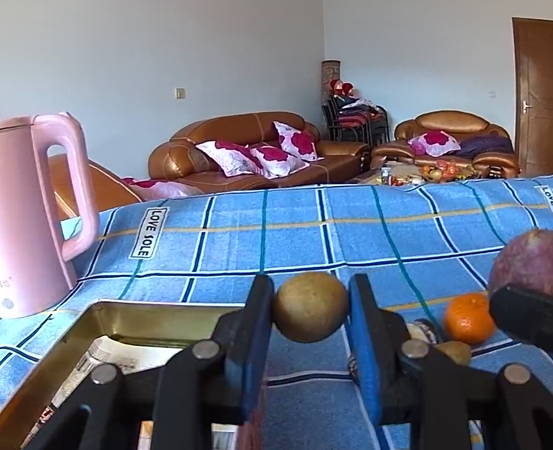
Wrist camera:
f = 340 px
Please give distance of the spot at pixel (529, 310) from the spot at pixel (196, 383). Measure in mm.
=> 110 mm
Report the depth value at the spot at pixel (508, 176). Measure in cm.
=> 264.0 cm
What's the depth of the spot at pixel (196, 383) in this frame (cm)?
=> 7.0 cm
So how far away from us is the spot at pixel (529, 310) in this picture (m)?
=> 0.094 m
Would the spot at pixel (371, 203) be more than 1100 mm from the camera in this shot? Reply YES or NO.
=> NO
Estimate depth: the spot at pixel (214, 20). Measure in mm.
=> 2742 mm
